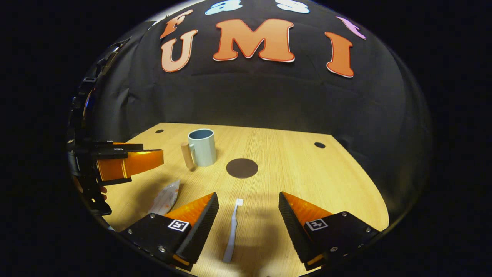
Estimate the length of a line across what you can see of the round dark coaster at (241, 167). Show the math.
Physical span ≈ 8.8 cm
Edges: (226, 168), (258, 168)
Apparent span = 258 - 226 = 32 px
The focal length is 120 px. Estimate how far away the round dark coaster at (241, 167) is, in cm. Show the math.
Depth = focal length · physical span / apparent span = 120 · 8.8 / 32 = 33.0 cm
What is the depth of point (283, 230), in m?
0.16
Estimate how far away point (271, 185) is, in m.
0.28
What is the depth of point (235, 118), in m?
0.61
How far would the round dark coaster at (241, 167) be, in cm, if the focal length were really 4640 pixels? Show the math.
Depth = focal length · physical span / apparent span = 4640 · 8.8 / 32 = 1276.0 cm
